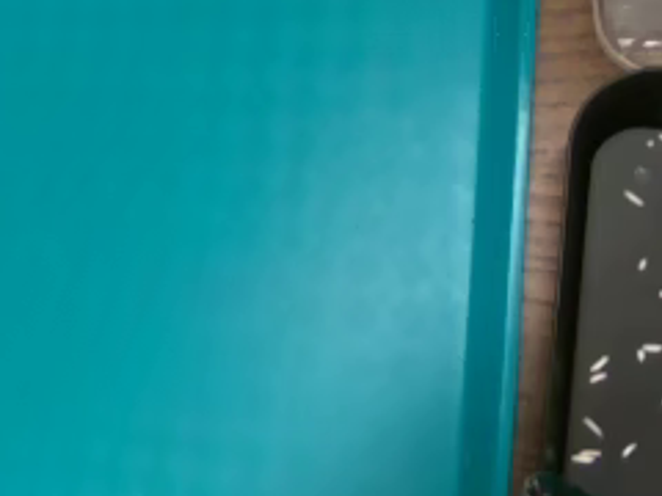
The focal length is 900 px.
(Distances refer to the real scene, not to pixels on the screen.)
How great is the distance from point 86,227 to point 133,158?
3.4cm

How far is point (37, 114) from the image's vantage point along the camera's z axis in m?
0.36

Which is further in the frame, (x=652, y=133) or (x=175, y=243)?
(x=175, y=243)

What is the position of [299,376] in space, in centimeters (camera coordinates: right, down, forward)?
(-1.3, 4.7, 33.6)

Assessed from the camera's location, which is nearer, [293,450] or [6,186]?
[293,450]

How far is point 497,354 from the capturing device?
0.32m

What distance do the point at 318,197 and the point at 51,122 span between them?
119 millimetres

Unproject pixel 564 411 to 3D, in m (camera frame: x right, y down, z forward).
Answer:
(0.075, 0.054, 0.319)

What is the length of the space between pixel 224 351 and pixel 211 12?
135mm

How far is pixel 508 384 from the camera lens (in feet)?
1.03

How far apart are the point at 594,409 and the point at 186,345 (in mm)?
144

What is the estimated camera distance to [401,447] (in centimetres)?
32.8

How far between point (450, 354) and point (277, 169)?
3.64 inches

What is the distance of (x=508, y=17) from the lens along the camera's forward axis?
0.33 metres

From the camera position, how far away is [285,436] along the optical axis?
0.34 m

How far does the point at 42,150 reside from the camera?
0.36 m

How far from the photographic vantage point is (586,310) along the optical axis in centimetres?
32.2

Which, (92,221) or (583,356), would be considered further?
(92,221)

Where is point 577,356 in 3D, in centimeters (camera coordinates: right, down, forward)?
(8.0, 3.6, 32.1)

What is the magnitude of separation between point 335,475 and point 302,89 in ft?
0.47

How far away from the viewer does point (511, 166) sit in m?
0.32
